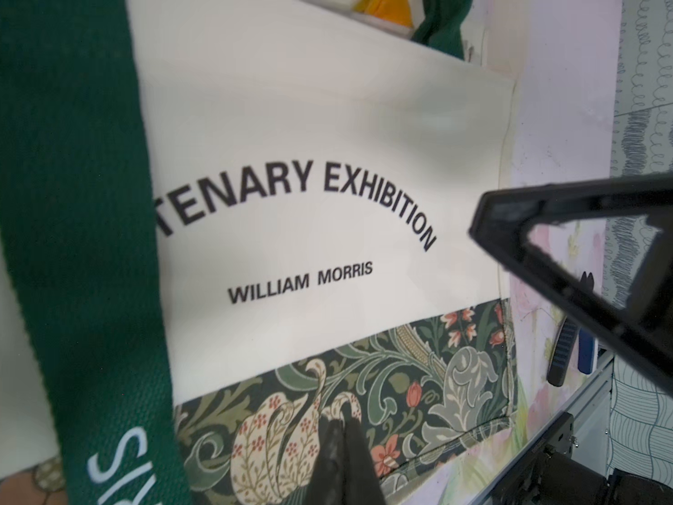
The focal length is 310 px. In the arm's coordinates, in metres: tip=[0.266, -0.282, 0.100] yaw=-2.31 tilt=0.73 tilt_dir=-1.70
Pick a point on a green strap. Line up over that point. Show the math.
Green strap: at (46, 55)
Spot straight below the gripper: (267, 369)
Error right in the picture ~ -0.067 m
Error up in the picture ~ 0.104 m
Picture right, in the arm's axes = (cos(yaw), sin(yaw)) = (cos(-2.31), sin(-2.31)) = (-0.674, -0.739)
Picture up, in the arm's axes = (-sin(yaw), cos(yaw)) = (0.739, -0.674)
Move = error right * picture right + error up * picture up = -0.067 * (-0.674, -0.739) + 0.104 * (0.739, -0.674) = (0.122, -0.021) m
New position = tip + move = (0.266, -0.282) + (0.122, -0.021) = (0.388, -0.303) m
Distance to move = sqrt(0.122**2 + (-0.021)**2) = 0.124 m
Lined up to begin with (within 0.02 m)? 0.124 >= 0.02, so no
